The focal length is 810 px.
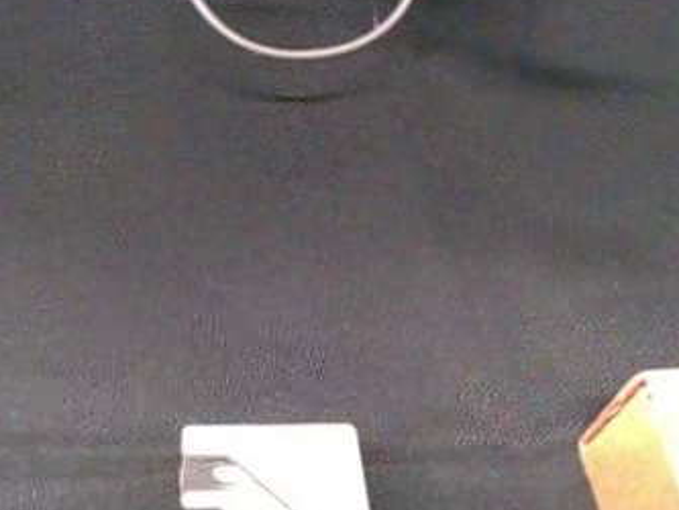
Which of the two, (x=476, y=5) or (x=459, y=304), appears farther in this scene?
(x=476, y=5)

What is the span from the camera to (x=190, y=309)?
235mm

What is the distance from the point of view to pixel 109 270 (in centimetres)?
23.8

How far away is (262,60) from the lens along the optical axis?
30.8 centimetres

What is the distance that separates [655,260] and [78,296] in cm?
18.8

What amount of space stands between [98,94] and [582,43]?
0.198m

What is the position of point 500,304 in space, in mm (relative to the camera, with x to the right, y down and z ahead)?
(49, 16, 256)

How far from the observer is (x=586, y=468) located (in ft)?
0.737

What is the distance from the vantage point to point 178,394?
0.217 meters

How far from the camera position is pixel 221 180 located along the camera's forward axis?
0.878ft

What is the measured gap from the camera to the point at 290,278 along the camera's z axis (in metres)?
0.248

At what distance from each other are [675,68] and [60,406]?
0.278 m

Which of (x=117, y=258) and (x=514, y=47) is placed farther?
(x=514, y=47)

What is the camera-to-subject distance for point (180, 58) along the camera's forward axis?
0.988ft

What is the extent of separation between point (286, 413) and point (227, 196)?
0.261 ft

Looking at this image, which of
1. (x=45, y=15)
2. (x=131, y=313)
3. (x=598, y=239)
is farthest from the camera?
(x=45, y=15)

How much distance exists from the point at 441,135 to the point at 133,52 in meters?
0.119

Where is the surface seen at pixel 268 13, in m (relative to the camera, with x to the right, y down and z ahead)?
(-0.029, -0.097, 0.324)

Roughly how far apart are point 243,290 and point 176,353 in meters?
0.030

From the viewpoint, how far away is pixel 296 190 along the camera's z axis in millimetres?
271

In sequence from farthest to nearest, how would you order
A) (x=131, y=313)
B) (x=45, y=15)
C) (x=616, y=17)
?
(x=616, y=17)
(x=45, y=15)
(x=131, y=313)

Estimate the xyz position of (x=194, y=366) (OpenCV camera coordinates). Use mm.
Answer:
(-41, 32, 224)

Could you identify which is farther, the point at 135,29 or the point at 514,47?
the point at 514,47
